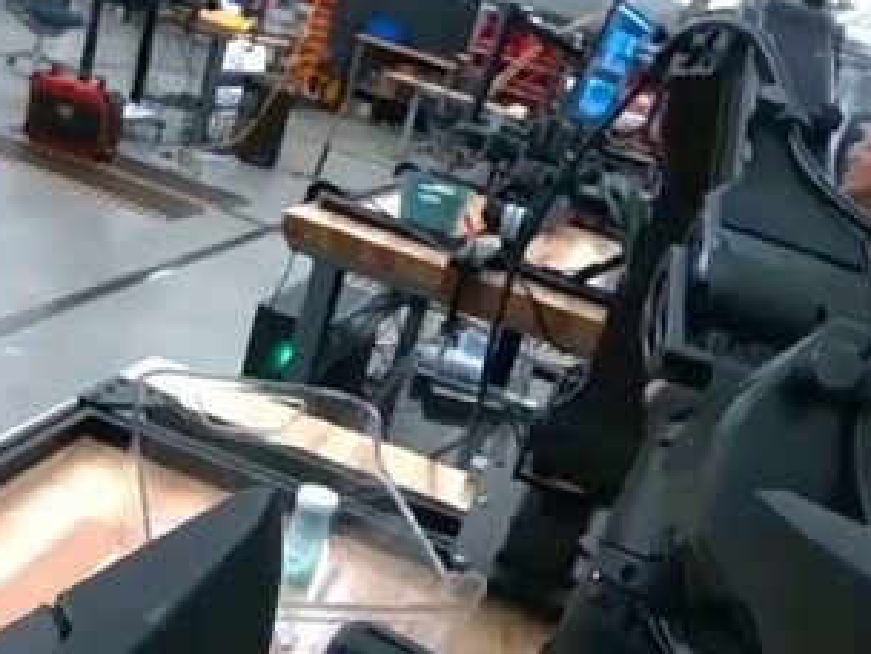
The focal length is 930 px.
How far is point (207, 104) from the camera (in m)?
5.333
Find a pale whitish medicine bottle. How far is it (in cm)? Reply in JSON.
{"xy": [316, 500], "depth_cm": 61.9}
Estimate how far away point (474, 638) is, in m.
0.623
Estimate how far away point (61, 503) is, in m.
0.627
